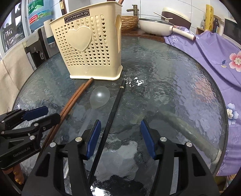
[request] distance the spot at pixel (161, 100) and the black chopstick at (114, 108)
A) 85mm B) 176mm
[reply] A
[request] Report the depth value at the spot at pixel (75, 131).
A) 63mm B) 125mm
[reply] B
[request] How far away from the viewer does the black chopstick at (114, 108) sit?
A) 87mm B) 149mm C) 50mm D) 256mm
[reply] B
[request] Camera distance of the spot at pixel (140, 126)?
A) 120mm B) 451mm C) 233mm
[reply] A
